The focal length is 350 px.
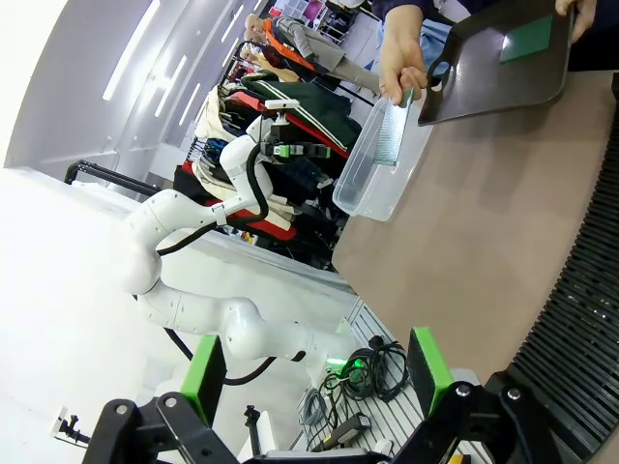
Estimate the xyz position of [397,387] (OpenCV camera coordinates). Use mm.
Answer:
(210, 356, 777)

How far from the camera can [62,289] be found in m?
1.760

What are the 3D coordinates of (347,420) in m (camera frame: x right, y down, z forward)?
(0.105, 0.501, 0.880)

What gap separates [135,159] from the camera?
4798 mm

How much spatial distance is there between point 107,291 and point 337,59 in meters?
2.753

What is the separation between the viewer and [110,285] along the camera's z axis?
71.99 inches

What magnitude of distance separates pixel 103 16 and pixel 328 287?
252.3 cm

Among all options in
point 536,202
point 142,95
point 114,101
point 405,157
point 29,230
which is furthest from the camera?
point 142,95

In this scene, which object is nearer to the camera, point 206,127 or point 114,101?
point 206,127

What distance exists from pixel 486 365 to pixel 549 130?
15.40 inches

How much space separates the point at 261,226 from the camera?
2.147m

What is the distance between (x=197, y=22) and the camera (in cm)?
429.4

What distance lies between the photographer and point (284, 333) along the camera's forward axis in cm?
95.4

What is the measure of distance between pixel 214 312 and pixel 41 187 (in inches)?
61.09

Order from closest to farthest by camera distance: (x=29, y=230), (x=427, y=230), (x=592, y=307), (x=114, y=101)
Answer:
(x=592, y=307), (x=427, y=230), (x=29, y=230), (x=114, y=101)

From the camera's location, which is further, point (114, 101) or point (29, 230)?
point (114, 101)

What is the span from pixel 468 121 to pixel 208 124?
1.591m

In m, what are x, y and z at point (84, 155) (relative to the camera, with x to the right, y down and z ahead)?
(-2.160, -0.815, 2.788)

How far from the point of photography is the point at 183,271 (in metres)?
1.895

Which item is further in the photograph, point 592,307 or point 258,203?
point 258,203

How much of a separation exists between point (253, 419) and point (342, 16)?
7.545 meters

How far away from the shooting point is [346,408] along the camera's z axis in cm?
89.6

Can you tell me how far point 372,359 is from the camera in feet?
2.903
